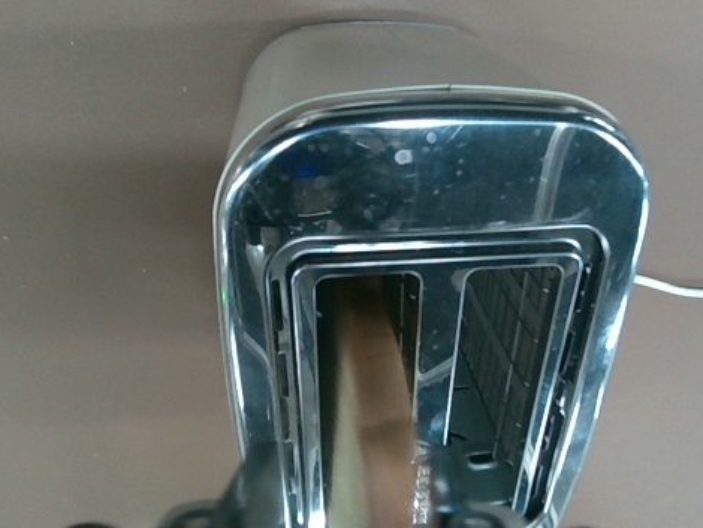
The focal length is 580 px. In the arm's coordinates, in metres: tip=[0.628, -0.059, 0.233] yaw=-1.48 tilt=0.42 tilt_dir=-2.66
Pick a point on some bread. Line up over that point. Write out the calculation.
Bread: pixel (362, 413)
Going straight down, the gripper lands at: (357, 477)
Offset right in the image: about 0.002 m
Offset up in the image: about 0.025 m
Image right, in the arm's axes = (cos(yaw), sin(yaw)) = (cos(-1.48), sin(-1.48)) = (0.091, -0.996)
Image up, in the arm's axes = (-sin(yaw), cos(yaw)) = (0.996, 0.091)
Move = offset right * image right + offset up * image up = 0.002 * (0.091, -0.996) + 0.025 * (0.996, 0.091) = (0.025, 0.000) m
New position = tip + move = (0.628, -0.059) + (0.025, 0.000) = (0.653, -0.059) m
Length of the move = sqrt(0.025^2 + 0.000^2) = 0.025 m
Lined up already (within 0.02 m)? 0.025 >= 0.02, so no
